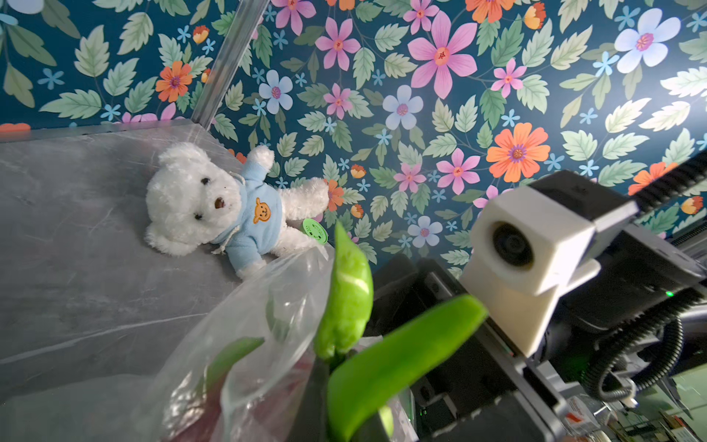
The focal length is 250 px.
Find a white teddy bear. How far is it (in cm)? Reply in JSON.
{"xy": [204, 206], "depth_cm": 32.8}
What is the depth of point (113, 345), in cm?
25.1
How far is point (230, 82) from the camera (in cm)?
60.5
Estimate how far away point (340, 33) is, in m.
0.525
